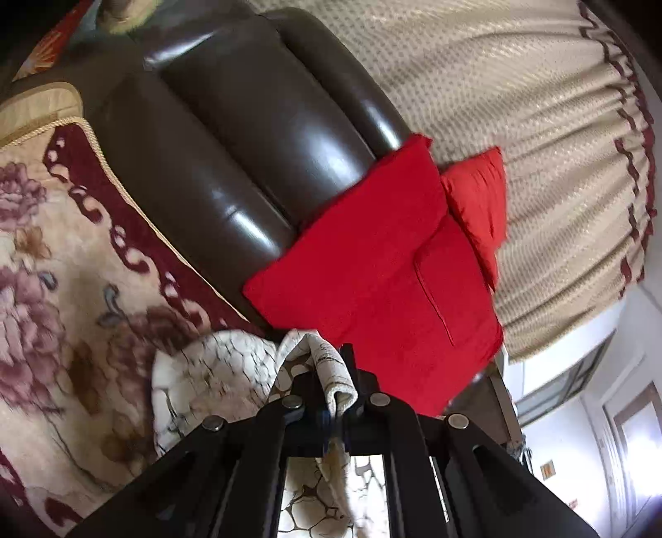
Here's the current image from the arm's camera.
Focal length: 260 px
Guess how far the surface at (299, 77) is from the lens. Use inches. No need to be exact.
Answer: 16 inches
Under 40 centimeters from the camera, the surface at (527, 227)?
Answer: No
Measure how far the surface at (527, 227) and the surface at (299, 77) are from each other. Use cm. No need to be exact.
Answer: 103 centimeters
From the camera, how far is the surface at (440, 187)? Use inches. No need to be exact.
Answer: 22 inches
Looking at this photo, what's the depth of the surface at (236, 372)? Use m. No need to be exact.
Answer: 0.26 meters
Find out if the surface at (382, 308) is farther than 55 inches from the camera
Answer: No
